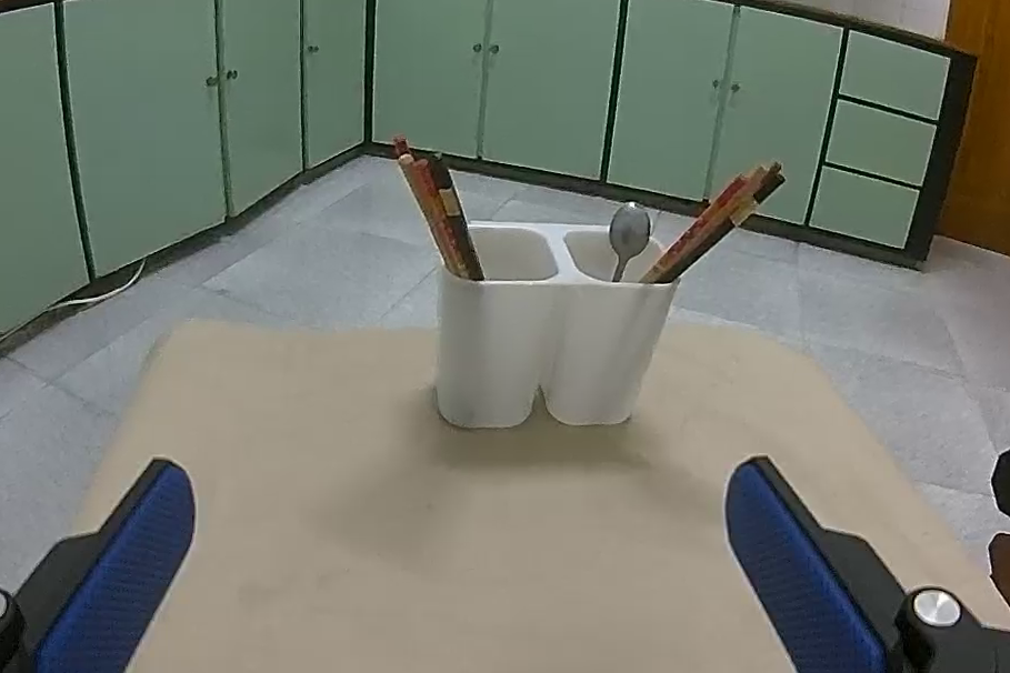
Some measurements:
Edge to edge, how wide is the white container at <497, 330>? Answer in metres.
0.07 m
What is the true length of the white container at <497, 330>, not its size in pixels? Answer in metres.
0.13 m
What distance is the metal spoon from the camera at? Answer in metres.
0.45 m
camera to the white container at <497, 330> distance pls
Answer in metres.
0.41 m
